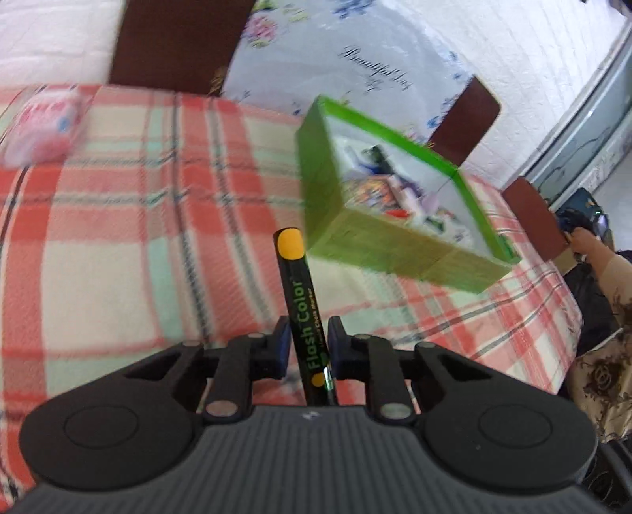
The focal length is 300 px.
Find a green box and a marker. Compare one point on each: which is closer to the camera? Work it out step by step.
Green box: at (399, 246), depth ≈ 25.9 cm
Marker: at (301, 300), depth ≈ 12.9 cm
Comparison: 12.9 < 25.9
Closer: marker
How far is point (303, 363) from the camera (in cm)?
12.4
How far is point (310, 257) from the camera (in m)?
0.26
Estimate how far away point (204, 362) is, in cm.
8.9
